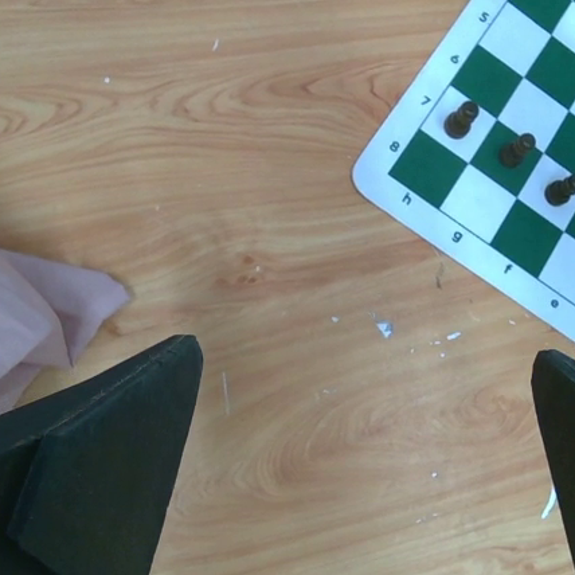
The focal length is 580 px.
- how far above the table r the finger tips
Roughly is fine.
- The fingertips are 18 cm off the table.
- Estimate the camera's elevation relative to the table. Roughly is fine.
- The camera is 32 cm above the table.
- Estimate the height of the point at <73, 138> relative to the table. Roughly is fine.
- The point at <73, 138> is 0 cm above the table.
